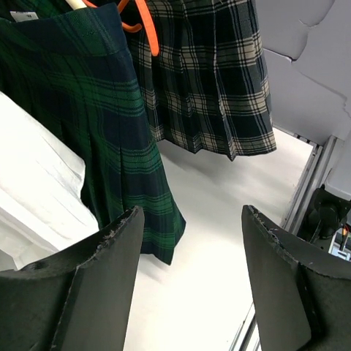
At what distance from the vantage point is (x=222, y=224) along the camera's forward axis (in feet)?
2.043

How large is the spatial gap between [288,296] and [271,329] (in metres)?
0.026

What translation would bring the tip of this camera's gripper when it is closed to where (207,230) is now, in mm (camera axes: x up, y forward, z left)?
(-99, 460, -62)

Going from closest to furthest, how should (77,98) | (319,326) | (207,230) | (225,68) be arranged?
(319,326)
(77,98)
(225,68)
(207,230)

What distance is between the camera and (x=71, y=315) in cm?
6.6

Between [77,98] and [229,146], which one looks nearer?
[77,98]

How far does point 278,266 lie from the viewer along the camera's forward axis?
0.273 feet

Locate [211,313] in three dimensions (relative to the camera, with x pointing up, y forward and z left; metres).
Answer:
(-0.249, 0.514, -0.065)

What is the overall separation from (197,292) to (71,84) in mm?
411

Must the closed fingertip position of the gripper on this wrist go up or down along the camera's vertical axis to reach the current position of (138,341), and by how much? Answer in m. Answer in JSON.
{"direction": "down", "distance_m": 0.258}

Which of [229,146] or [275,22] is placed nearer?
[229,146]

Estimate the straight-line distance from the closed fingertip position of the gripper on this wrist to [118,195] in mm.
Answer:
259

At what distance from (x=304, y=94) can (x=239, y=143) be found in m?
0.380

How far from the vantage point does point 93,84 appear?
0.303m

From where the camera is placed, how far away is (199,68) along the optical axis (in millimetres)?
496

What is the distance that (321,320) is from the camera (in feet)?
0.195

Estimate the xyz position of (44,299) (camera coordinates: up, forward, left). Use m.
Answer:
(-0.023, 0.055, 0.024)

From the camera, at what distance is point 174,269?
555 millimetres

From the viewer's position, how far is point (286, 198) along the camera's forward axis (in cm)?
67.9

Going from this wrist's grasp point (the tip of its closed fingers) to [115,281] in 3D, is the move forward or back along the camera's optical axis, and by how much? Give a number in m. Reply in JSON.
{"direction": "back", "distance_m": 0.051}

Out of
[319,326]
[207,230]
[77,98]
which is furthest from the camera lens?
[207,230]

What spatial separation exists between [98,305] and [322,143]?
3.000 ft

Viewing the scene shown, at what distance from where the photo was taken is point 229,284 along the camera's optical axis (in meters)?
0.546

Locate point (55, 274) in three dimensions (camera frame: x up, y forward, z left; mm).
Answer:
(-21, 63, 26)

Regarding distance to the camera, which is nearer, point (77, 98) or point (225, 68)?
point (77, 98)

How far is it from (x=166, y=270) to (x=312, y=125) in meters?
0.608

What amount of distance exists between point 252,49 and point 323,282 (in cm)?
44.0
